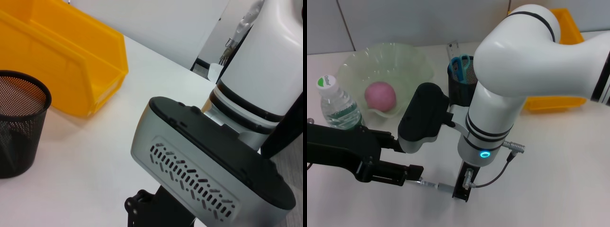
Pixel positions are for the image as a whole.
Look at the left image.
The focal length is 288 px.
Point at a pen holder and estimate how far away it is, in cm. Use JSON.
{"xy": [19, 122], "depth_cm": 29.8}
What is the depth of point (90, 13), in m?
0.830
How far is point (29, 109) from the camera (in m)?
0.367
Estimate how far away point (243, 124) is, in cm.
19.1
